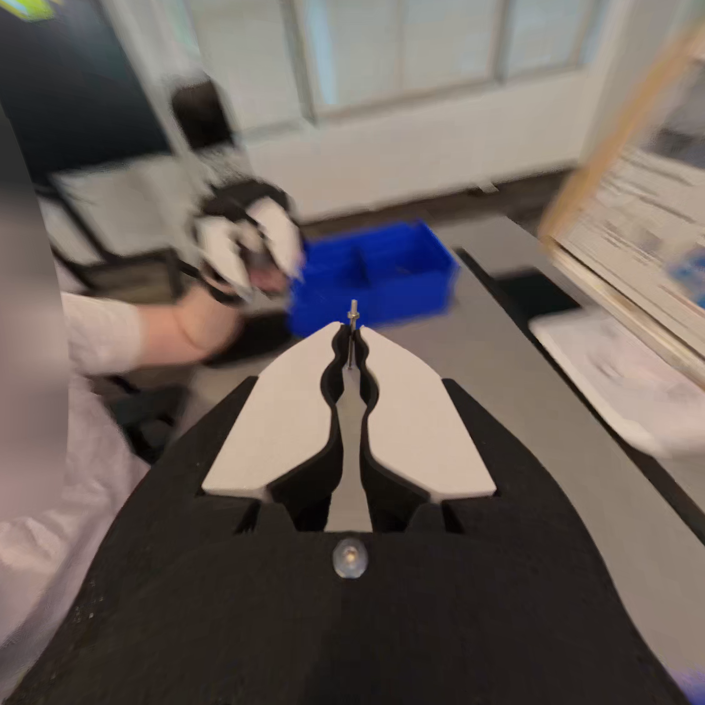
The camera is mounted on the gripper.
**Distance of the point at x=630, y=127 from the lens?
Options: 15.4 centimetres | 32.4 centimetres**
32.4 centimetres

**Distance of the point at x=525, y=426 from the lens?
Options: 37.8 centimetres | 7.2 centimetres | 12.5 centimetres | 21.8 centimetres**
37.8 centimetres

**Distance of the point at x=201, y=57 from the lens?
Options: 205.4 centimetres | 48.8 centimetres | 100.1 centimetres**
205.4 centimetres

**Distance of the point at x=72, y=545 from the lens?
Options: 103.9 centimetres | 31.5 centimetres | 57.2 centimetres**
31.5 centimetres

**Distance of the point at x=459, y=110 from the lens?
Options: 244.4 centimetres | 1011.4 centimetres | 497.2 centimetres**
244.4 centimetres

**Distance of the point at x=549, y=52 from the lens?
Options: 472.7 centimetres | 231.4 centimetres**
231.4 centimetres

